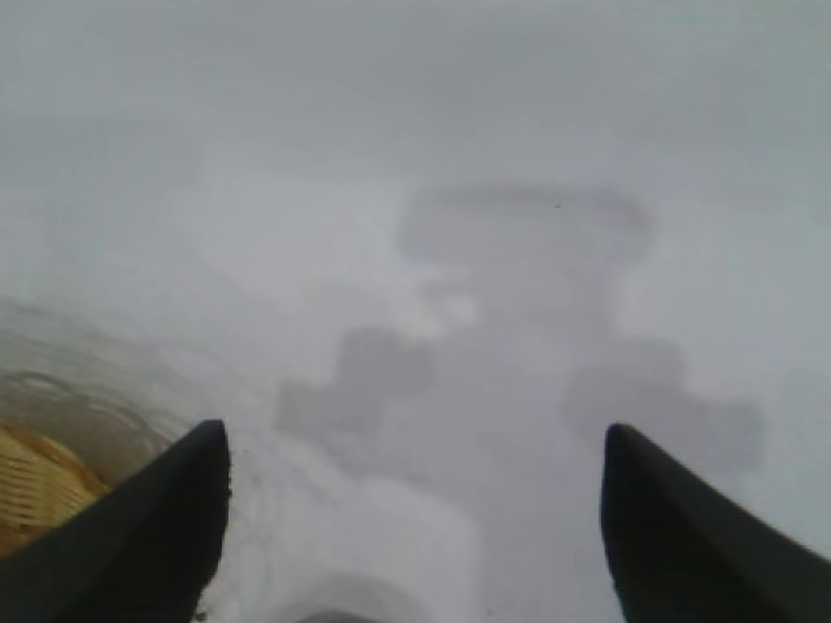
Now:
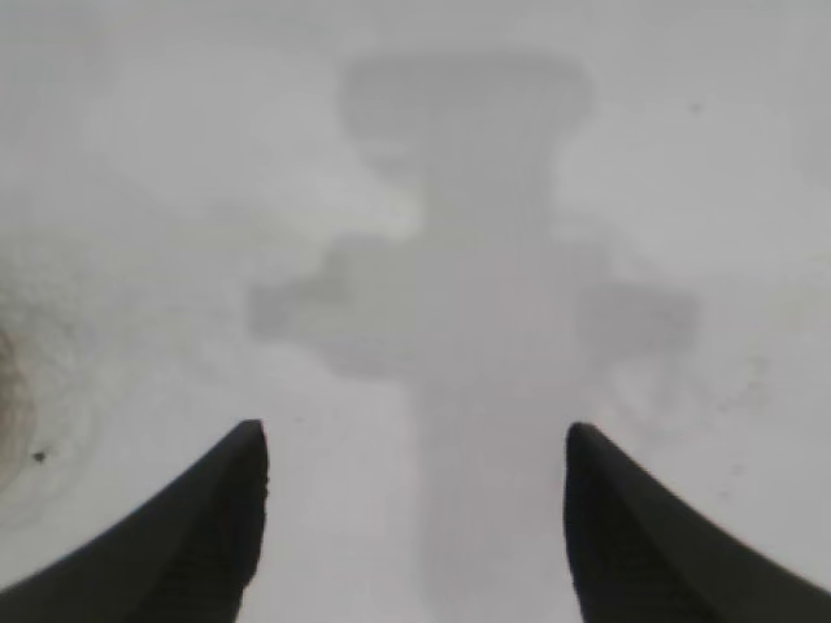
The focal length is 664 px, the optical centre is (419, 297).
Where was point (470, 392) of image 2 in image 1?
hidden
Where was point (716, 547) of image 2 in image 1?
on the gripper
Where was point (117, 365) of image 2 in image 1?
[299, 526]
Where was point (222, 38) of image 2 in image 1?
[452, 213]
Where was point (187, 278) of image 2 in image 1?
[384, 442]
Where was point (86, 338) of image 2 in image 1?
[272, 494]
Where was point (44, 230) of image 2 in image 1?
[250, 380]
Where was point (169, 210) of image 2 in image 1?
[376, 372]
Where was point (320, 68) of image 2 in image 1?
[545, 246]
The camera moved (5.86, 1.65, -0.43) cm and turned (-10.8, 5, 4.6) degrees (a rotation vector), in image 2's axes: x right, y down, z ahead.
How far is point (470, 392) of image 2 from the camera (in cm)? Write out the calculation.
Match in image 1: hidden, so can't triangulate
Depth by eye ≈ 26.4 cm
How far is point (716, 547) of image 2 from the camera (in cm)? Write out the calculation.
Match in image 1: it moves with the camera, so can't triangulate
Depth by eye ≈ 8.2 cm
